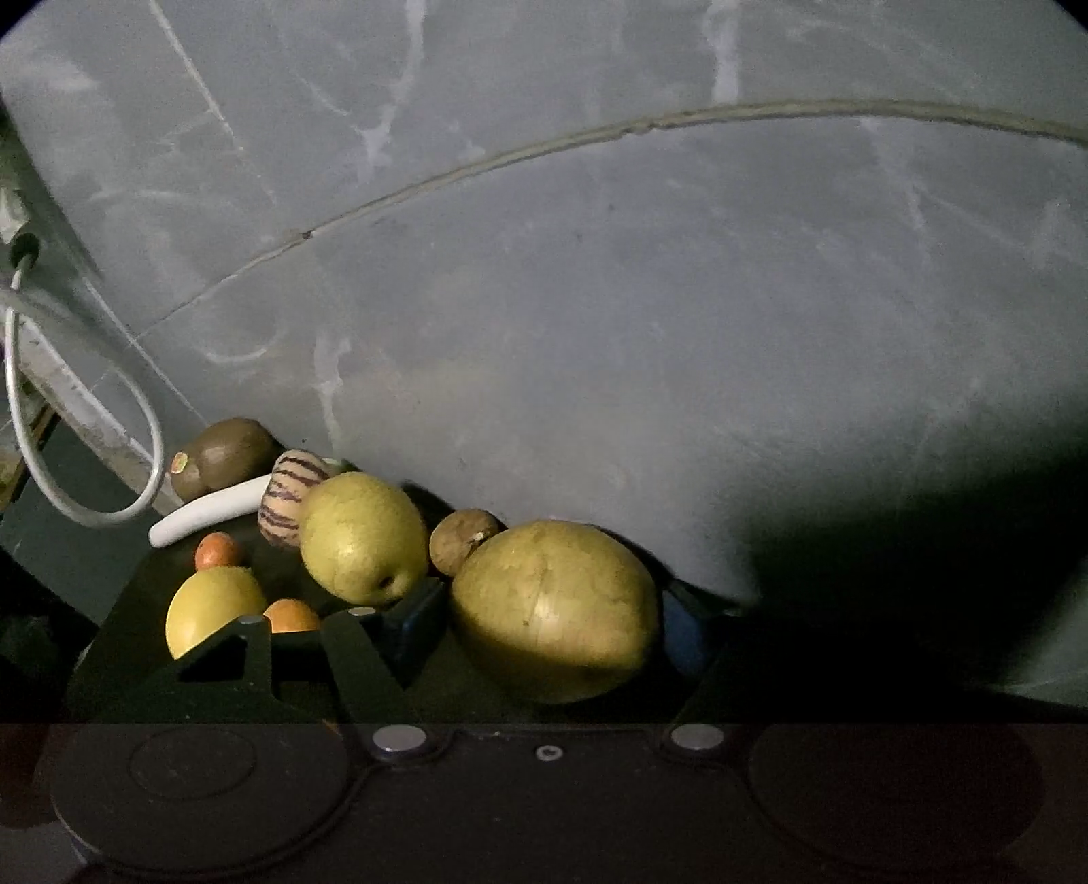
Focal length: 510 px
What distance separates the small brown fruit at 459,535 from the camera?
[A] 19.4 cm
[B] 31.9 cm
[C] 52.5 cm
A
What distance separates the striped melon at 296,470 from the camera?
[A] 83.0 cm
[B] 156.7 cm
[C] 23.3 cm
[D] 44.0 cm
C
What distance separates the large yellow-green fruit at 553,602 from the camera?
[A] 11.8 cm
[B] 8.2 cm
A
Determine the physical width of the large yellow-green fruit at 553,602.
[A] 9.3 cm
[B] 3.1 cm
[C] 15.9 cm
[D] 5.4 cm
D
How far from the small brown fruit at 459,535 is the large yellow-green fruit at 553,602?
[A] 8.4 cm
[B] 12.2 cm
A
